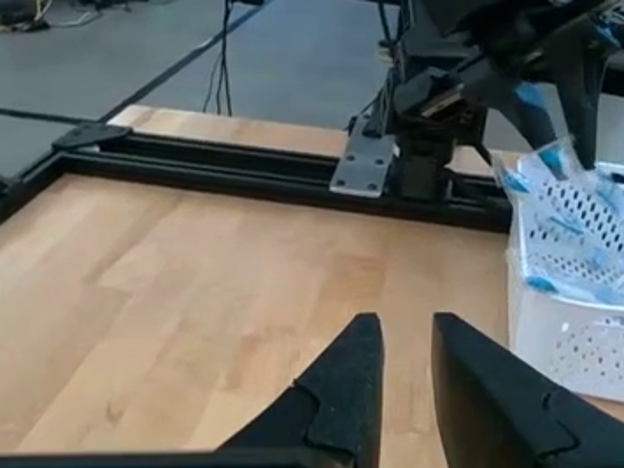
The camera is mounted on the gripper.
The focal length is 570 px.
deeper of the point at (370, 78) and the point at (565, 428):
point at (370, 78)
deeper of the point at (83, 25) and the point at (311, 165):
point at (83, 25)
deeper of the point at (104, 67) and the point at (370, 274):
point at (104, 67)
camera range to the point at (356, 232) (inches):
20.4
